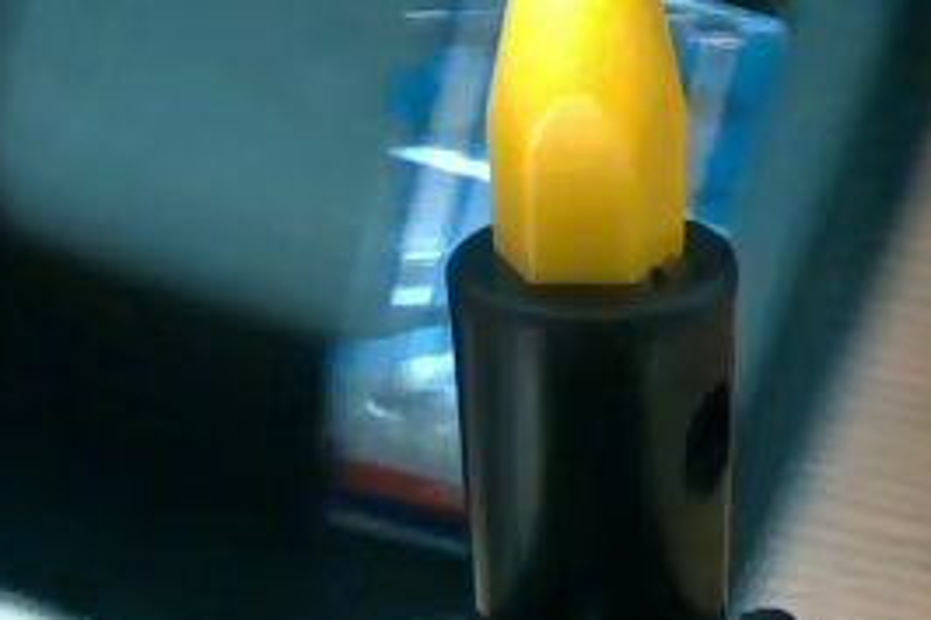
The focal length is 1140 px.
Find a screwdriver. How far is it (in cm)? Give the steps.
Position in the image: (589, 288)
Edge pixels: (449, 293), (733, 291)
Size in pixels = √((733 − 449)² + (293 − 291)²) = 284 px
Real size ≈ 1.8 cm
Depth = focal length × real size ÷ size in pixels = 1140 × 1.8 ÷ 284 = 7.2 cm
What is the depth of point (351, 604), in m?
0.249
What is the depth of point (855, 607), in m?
0.280
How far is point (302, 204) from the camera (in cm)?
26.0
